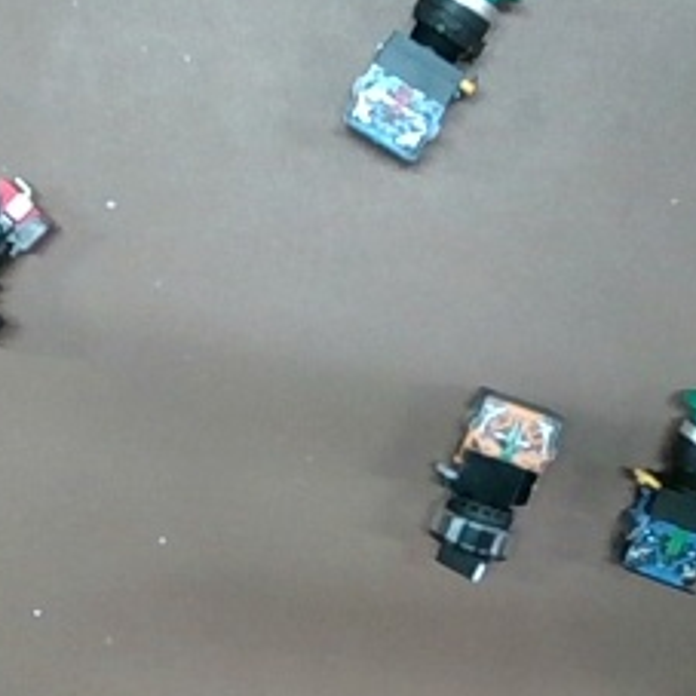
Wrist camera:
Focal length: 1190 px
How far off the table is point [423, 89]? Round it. Point [423, 89] is 3 cm above the table.
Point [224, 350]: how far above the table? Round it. Relative to the table, the height of point [224, 350] is 0 cm.
